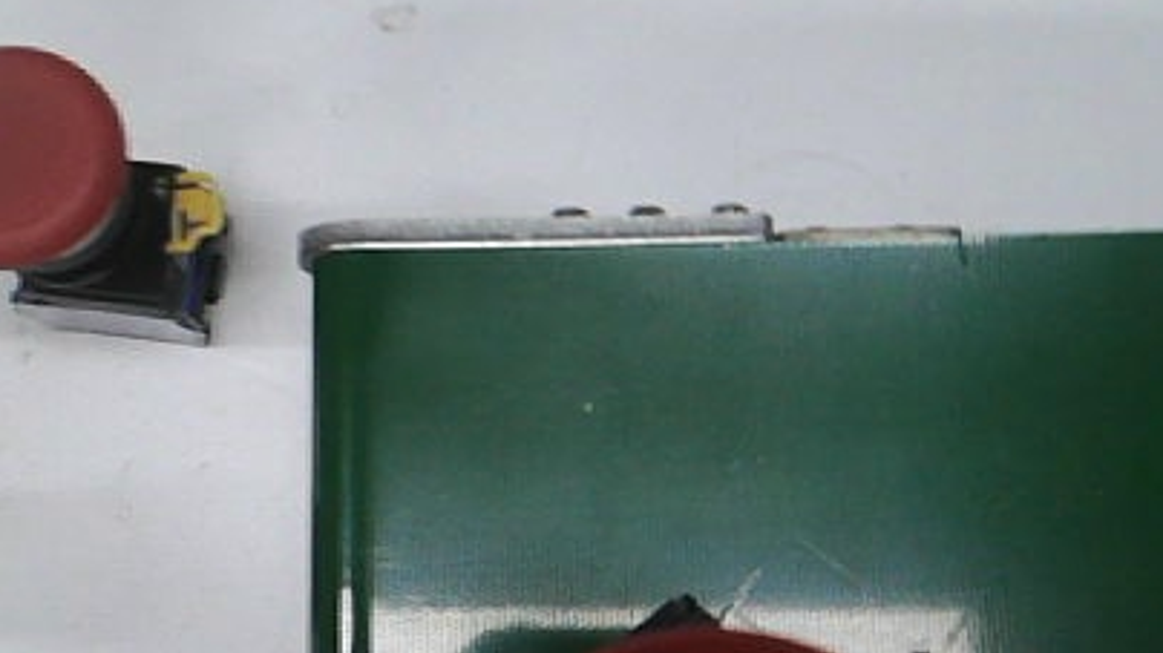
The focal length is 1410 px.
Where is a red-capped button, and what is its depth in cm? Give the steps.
Pixel: (7, 145)
Endpoints: (7, 47), (7, 266)
Size in pixels = 266 − 47 = 219 px
Physical size ≈ 3.7 cm
Depth = focal length × physical size / size in pixels = 1410 × 3.7 / 219 = 23.8 cm
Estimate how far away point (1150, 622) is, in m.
0.23
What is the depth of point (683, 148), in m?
0.32
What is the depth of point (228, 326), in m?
0.30
